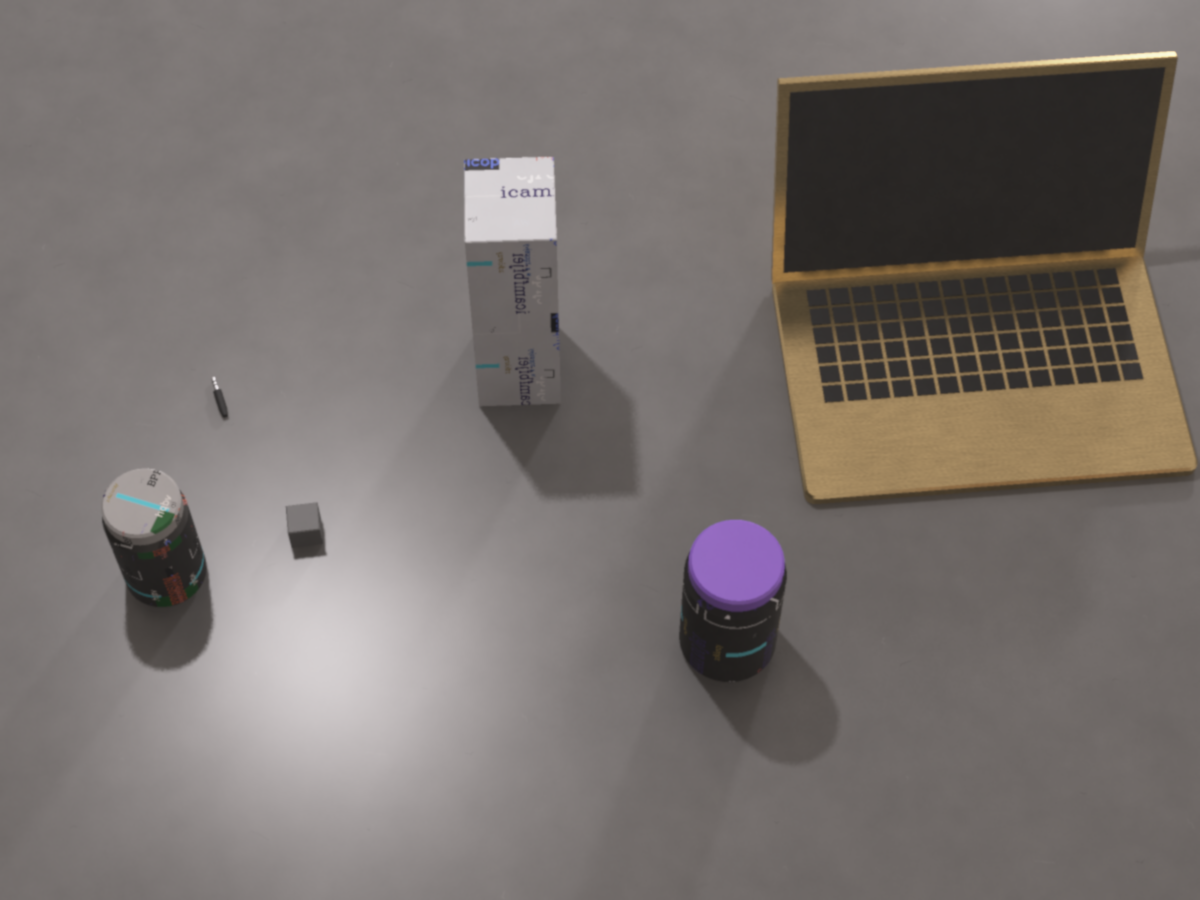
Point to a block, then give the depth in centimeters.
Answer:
[304, 525], 169.5 centimeters

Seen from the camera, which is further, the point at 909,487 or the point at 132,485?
the point at 909,487

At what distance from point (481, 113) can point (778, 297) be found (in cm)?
32.8

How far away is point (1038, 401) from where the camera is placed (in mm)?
1770

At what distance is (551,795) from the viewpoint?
1608mm

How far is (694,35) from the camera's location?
1984 millimetres

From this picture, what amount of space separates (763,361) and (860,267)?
0.12 m

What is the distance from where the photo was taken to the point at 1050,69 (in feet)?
5.62

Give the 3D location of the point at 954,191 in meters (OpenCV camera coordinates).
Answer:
(0.290, -0.212, 1.783)

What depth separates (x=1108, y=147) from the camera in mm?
1768

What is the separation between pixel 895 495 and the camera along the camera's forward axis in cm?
173.1

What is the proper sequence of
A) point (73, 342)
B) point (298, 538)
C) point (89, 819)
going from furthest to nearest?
point (73, 342) > point (298, 538) > point (89, 819)

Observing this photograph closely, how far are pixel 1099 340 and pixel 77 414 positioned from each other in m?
0.84

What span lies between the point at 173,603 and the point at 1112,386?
0.77m

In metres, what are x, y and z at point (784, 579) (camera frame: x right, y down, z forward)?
(0.133, 0.093, 1.571)

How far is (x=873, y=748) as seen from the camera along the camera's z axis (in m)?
1.63

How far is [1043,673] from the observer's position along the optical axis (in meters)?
1.66

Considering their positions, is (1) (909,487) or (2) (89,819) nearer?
(2) (89,819)

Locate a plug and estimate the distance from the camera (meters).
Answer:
[219,399], 1.775 meters
